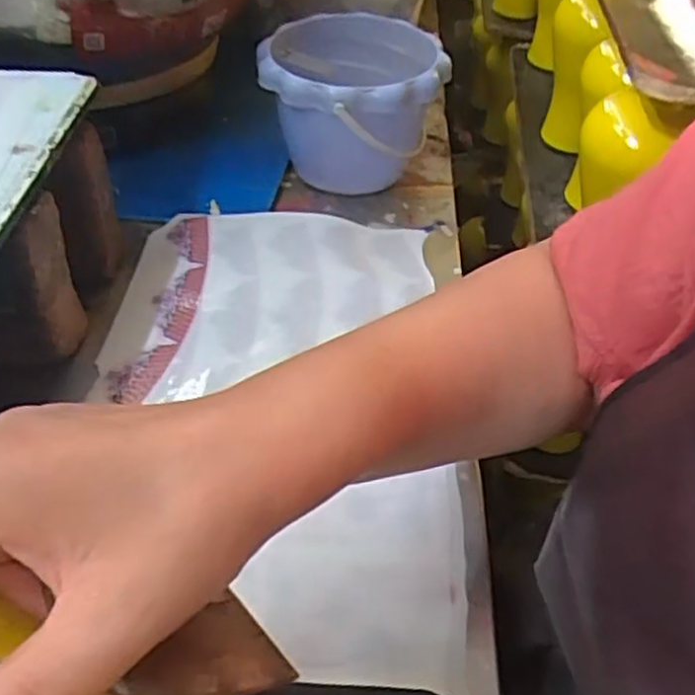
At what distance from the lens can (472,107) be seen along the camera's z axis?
160.9 centimetres

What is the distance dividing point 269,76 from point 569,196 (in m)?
0.369

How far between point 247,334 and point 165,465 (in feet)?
1.053

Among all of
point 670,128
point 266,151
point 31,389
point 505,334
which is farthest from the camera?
point 266,151

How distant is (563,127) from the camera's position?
0.882 meters

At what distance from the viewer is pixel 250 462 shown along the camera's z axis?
22.5 cm

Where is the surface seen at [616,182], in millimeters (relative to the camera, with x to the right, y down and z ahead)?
(226, -139, 621)

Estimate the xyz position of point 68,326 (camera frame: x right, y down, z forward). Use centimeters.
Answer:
(-18.4, -1.4, 49.1)

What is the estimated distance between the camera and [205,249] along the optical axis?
23.78 inches

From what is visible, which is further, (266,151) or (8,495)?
(266,151)

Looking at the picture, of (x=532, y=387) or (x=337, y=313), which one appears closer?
(x=532, y=387)

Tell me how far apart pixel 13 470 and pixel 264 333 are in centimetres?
33.9

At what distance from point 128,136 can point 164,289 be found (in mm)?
189

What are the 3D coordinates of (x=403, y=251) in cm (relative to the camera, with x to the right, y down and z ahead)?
(4.6, -7.9, 61.2)

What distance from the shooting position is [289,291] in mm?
561

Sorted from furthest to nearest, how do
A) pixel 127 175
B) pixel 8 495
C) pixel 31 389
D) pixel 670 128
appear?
pixel 127 175 → pixel 670 128 → pixel 31 389 → pixel 8 495

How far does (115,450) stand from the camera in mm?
214

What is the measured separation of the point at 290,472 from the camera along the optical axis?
238 mm

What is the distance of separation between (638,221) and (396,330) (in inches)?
4.33

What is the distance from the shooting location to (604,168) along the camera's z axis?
628mm

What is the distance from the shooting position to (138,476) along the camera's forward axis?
21.1 cm

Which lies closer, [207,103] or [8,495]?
[8,495]

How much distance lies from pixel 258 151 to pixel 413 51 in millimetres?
181
